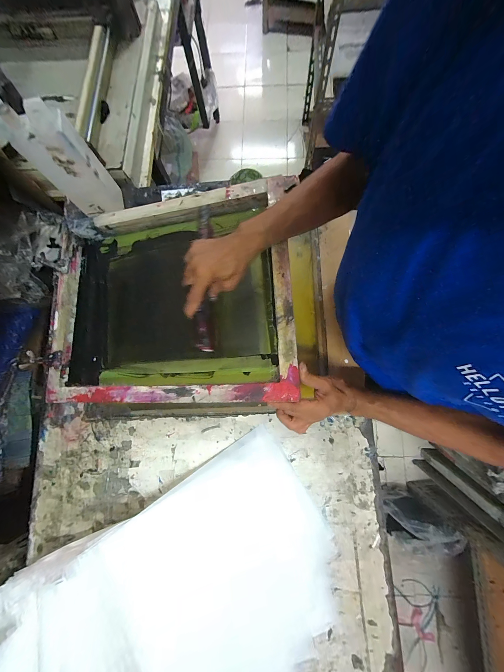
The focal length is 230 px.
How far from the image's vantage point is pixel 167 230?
515 millimetres

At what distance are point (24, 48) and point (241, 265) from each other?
3.378 feet

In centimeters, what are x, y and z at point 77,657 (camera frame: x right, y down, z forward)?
(-25.7, 47.4, 34.3)

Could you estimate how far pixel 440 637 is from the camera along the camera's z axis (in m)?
1.033

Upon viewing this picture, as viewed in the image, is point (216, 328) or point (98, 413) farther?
point (98, 413)

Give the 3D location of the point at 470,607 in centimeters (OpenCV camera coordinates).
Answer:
(97.3, 121.1, 103.7)

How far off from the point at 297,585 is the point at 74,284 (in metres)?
0.750

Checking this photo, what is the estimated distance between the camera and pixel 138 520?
426 millimetres

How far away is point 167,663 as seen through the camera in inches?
14.75

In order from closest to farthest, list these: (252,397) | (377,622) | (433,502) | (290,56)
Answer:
(252,397)
(377,622)
(433,502)
(290,56)

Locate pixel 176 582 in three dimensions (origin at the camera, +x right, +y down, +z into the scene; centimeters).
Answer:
(-13.7, 44.4, 42.0)

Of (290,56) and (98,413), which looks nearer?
(98,413)

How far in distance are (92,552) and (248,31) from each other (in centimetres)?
309.6

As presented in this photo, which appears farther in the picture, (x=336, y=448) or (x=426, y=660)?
(x=426, y=660)

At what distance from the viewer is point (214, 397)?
39.3 cm

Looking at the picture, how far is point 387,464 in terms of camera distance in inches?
46.34

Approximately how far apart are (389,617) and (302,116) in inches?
86.69

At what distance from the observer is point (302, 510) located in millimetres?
476

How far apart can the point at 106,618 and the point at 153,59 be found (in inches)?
53.35

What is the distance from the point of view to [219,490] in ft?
1.554

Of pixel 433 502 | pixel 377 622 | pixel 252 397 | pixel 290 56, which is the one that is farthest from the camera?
pixel 290 56

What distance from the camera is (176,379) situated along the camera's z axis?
454mm

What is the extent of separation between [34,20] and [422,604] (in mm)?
2493
